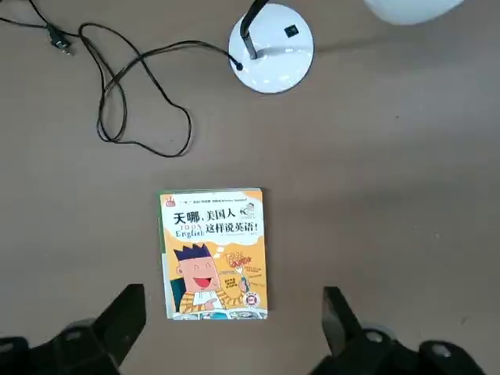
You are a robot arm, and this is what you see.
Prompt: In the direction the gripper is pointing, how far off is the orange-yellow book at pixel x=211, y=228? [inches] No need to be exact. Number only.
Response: 15

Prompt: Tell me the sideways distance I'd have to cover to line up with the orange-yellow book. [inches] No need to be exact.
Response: left by 3

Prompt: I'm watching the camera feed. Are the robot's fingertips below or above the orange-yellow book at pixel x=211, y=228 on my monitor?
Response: below

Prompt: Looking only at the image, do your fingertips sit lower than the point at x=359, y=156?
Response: yes

